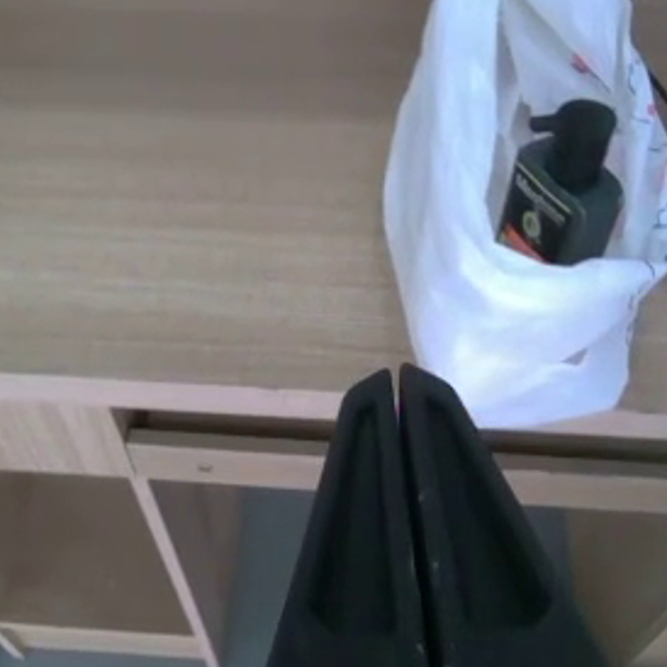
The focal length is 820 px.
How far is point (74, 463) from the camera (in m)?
0.615
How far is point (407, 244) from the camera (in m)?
0.471
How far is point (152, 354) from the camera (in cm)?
51.3
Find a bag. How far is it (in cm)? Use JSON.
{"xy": [519, 322], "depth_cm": 40.6}
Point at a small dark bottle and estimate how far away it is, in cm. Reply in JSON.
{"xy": [568, 195], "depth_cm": 45.9}
